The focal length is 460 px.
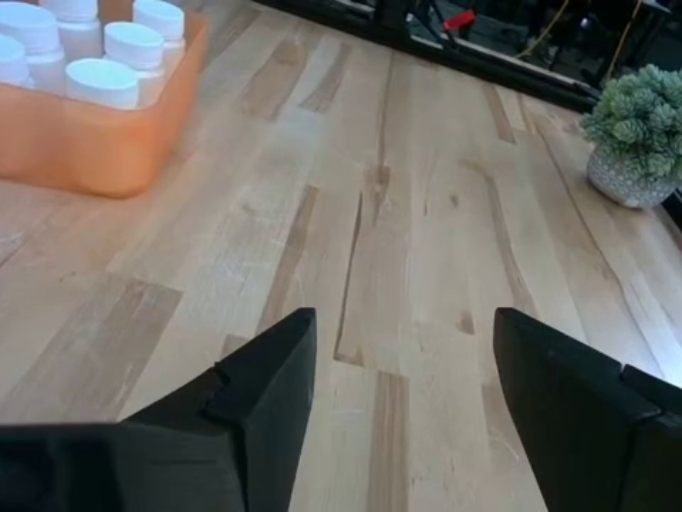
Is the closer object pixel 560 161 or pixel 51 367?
pixel 51 367

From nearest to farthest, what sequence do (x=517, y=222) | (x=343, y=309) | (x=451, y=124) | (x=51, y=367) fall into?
(x=51, y=367), (x=343, y=309), (x=517, y=222), (x=451, y=124)

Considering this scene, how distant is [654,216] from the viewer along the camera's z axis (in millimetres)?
506

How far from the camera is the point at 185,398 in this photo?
68mm

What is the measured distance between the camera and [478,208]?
1.370 feet

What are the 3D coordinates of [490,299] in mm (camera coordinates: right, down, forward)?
(109, 31, 331)

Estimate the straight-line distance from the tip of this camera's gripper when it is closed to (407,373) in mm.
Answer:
167

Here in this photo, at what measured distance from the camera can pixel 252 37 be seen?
22.69 inches

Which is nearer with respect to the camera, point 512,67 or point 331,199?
point 331,199

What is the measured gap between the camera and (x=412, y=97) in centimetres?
57.1

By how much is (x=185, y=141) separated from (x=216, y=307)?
172mm

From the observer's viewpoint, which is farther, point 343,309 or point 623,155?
point 623,155

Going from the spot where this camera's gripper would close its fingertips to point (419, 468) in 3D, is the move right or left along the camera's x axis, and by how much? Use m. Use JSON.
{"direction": "right", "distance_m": 0.022}

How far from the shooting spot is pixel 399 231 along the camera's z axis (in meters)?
0.362

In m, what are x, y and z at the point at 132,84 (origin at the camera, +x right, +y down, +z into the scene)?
(-0.118, -0.097, 0.270)

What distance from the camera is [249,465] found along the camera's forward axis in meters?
0.066

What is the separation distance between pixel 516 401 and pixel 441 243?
0.279 metres

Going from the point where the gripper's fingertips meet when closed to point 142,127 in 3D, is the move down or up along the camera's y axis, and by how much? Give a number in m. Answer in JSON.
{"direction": "up", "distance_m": 0.094}

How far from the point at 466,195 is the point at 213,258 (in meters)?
0.246

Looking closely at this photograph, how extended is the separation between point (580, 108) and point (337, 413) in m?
0.692

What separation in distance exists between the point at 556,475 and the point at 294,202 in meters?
0.298

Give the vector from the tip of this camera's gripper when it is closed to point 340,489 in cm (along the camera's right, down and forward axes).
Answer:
(-1.8, 8.8, 10.3)

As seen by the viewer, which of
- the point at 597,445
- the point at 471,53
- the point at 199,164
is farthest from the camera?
the point at 471,53

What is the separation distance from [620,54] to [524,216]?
5.385 meters

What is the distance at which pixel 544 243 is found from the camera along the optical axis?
0.402 meters

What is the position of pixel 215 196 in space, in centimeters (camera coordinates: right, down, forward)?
(-8.9, -4.2, 33.7)

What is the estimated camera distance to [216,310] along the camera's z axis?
0.873ft
